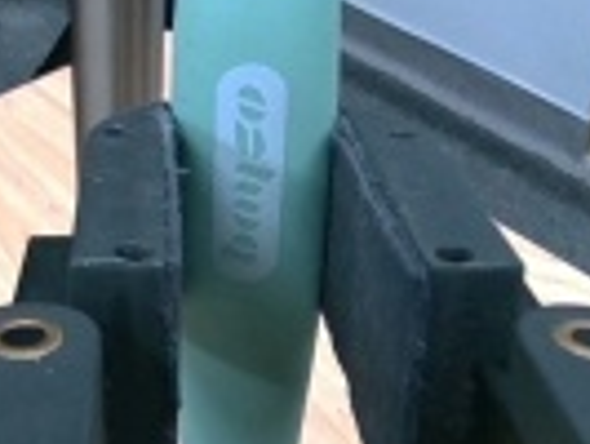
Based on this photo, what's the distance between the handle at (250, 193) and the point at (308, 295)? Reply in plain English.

Approximately 0.017 meters.

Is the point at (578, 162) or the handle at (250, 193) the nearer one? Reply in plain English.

I'd say the handle at (250, 193).

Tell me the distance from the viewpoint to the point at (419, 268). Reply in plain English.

I'd say 0.079 meters.

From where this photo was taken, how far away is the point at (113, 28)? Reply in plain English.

Somewhere near 0.178 meters.

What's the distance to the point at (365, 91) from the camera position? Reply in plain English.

I'd say 1.778 meters.

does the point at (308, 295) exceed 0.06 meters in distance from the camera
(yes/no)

yes

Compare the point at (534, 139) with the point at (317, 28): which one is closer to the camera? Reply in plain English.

Closer: the point at (317, 28)

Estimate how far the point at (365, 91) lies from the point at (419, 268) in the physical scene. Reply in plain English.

They're about 1.721 meters apart.

